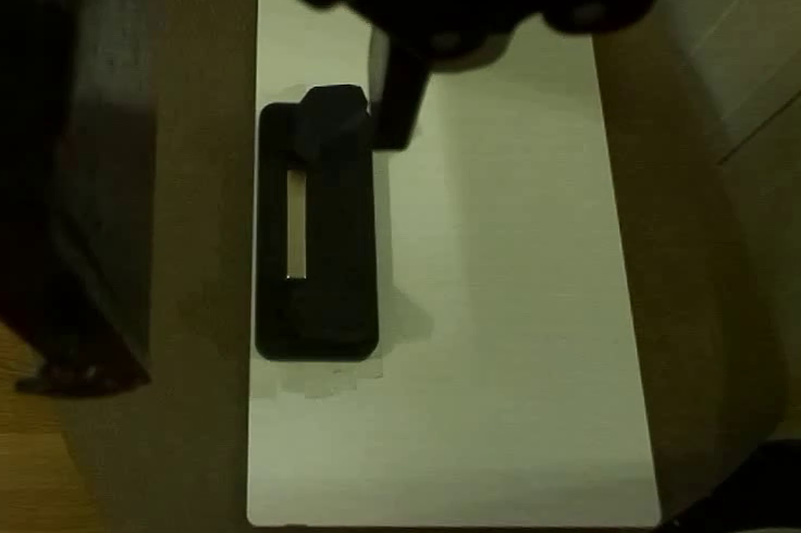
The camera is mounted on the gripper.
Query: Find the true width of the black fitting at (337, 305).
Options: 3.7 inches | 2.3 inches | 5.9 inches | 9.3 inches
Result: 2.3 inches
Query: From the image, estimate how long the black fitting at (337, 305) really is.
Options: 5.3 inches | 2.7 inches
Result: 5.3 inches
